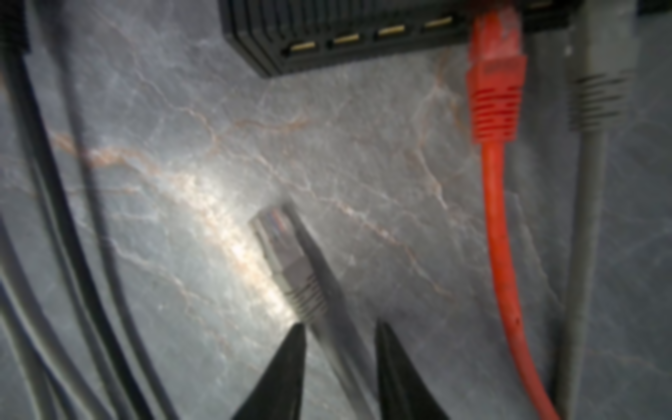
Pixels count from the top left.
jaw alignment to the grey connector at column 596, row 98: right: 76 millimetres, up: 82 millimetres
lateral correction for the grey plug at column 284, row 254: left
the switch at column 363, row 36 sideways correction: right: 9 millimetres
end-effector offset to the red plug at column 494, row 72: right: 46 millimetres, up: 88 millimetres, forward: 14 millimetres
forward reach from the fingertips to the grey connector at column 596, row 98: 12 millimetres
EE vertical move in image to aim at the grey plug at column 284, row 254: up
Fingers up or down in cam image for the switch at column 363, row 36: up
